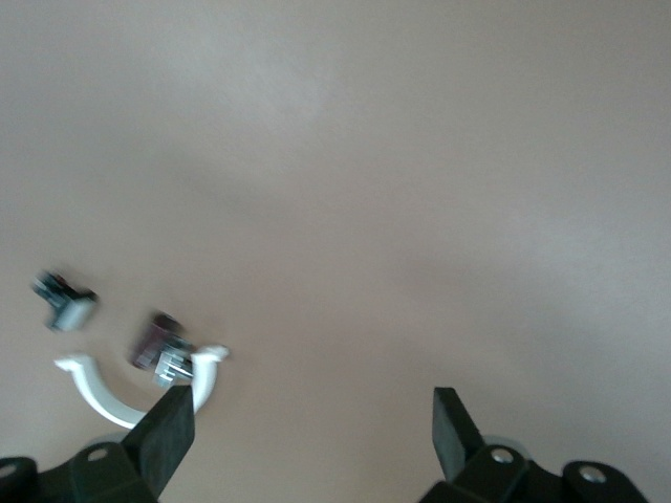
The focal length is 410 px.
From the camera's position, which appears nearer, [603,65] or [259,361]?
[603,65]

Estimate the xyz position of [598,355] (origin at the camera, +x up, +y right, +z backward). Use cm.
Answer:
(-10.3, 26.7, -41.5)

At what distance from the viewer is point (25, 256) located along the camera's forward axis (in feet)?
1.55

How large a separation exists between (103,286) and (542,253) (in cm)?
48.3

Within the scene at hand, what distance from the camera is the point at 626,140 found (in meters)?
0.38

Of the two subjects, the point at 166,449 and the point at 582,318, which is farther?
the point at 582,318

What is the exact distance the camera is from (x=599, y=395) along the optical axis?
423 millimetres

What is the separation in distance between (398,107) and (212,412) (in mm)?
401

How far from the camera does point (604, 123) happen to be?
37.6 centimetres

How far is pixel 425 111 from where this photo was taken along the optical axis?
1.292 ft

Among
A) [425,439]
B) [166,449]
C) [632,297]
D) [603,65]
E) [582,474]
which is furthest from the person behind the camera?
[425,439]

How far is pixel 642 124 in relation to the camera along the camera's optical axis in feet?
1.22

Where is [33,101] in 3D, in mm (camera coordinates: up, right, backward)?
(169, -333, -439)

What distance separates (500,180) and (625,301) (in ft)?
0.57

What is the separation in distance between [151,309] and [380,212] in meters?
0.28

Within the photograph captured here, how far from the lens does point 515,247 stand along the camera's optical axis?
40.6cm

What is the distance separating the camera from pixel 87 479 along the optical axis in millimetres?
94

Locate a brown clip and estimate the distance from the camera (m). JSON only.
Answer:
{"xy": [158, 347], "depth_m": 0.450}
